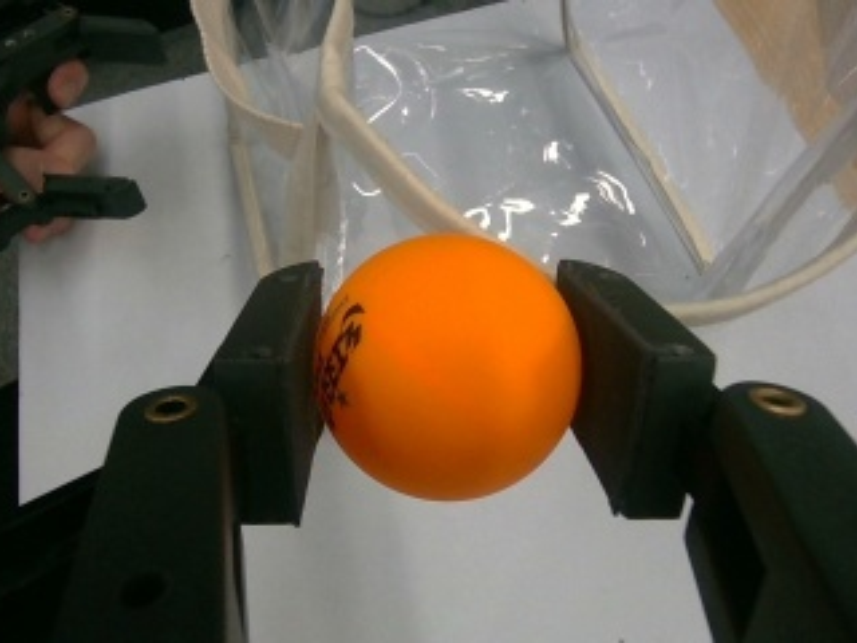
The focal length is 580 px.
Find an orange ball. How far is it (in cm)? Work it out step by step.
Pixel: (448, 346)
Edges: (317, 368), (579, 368)
Span in pixels = 579 - 317 = 262 px
Real span ≈ 4.1 cm
Depth = focal length × real span / span in pixels = 580 × 4.1 / 262 = 9.1 cm
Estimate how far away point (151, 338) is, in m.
0.34
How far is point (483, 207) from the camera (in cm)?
35.5
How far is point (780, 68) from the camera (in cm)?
37.4
